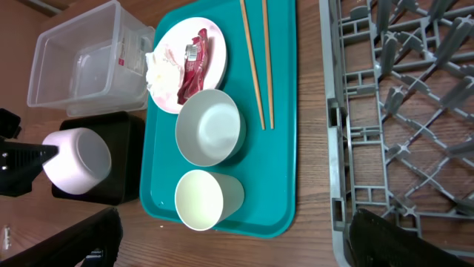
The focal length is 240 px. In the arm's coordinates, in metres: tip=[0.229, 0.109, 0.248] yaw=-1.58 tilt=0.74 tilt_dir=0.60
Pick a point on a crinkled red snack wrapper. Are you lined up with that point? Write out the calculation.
Crinkled red snack wrapper: pixel (195, 66)
Going straight down, the gripper lands at: (325, 186)
Offset right in the image ≈ -0.212 m
Offset up in the image ≈ 0.206 m
Image right, in the arm's axes = (cos(yaw), sin(yaw)) = (cos(-1.58), sin(-1.58)) = (-0.009, -1.000)
Image up, in the arm's axes = (-sin(yaw), cos(yaw)) = (1.000, -0.009)
Move = offset right * image right + offset up * image up = -0.212 * (-0.009, -1.000) + 0.206 * (1.000, -0.009) = (0.208, 0.210) m
Target = tip + move = (0.229, 0.109) + (0.208, 0.210) = (0.437, 0.319) m
Length of the move = sqrt(0.208^2 + 0.210^2) = 0.296 m
Lined up (within 0.02 m)? 0.296 >= 0.02, so no
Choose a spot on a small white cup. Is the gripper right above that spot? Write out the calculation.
Small white cup: pixel (209, 193)
Going straight down, the gripper lands at: (325, 186)
Offset right in the image ≈ -0.129 m
Offset up in the image ≈ -0.010 m
Image right, in the arm's axes = (cos(yaw), sin(yaw)) = (cos(-1.58), sin(-1.58)) = (-0.009, -1.000)
Image up, in the arm's axes = (-sin(yaw), cos(yaw)) = (1.000, -0.009)
Move = offset right * image right + offset up * image up = -0.129 * (-0.009, -1.000) + (-0.010) * (1.000, -0.009) = (-0.009, 0.129) m
Target = tip + move = (0.229, 0.109) + (-0.009, 0.129) = (0.220, 0.238) m
Length of the move = sqrt((-0.009)^2 + 0.129^2) = 0.129 m
Lined up (within 0.02 m)? 0.129 >= 0.02, so no
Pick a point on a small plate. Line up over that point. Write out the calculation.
Small plate: pixel (183, 32)
Going straight down, the gripper lands at: (325, 186)
Offset right in the image ≈ -0.246 m
Offset up in the image ≈ 0.285 m
Image right, in the arm's axes = (cos(yaw), sin(yaw)) = (cos(-1.58), sin(-1.58)) = (-0.009, -1.000)
Image up, in the arm's axes = (-sin(yaw), cos(yaw)) = (1.000, -0.009)
Move = offset right * image right + offset up * image up = -0.246 * (-0.009, -1.000) + 0.285 * (1.000, -0.009) = (0.287, 0.243) m
Target = tip + move = (0.229, 0.109) + (0.287, 0.243) = (0.516, 0.352) m
Length of the move = sqrt(0.287^2 + 0.243^2) = 0.376 m
Lined up before the move (within 0.02 m)? 0.376 >= 0.02, so no
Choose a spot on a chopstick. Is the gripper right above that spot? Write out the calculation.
Chopstick: pixel (254, 73)
Going straight down, the gripper lands at: (325, 186)
Offset right in the image ≈ -0.100 m
Offset up in the image ≈ 0.175 m
Image right, in the arm's axes = (cos(yaw), sin(yaw)) = (cos(-1.58), sin(-1.58)) = (-0.009, -1.000)
Image up, in the arm's axes = (-sin(yaw), cos(yaw)) = (1.000, -0.009)
Move = offset right * image right + offset up * image up = -0.100 * (-0.009, -1.000) + 0.175 * (1.000, -0.009) = (0.176, 0.098) m
Target = tip + move = (0.229, 0.109) + (0.176, 0.098) = (0.405, 0.207) m
Length of the move = sqrt(0.176^2 + 0.098^2) = 0.201 m
Lined up (within 0.02 m)? 0.201 >= 0.02, so no
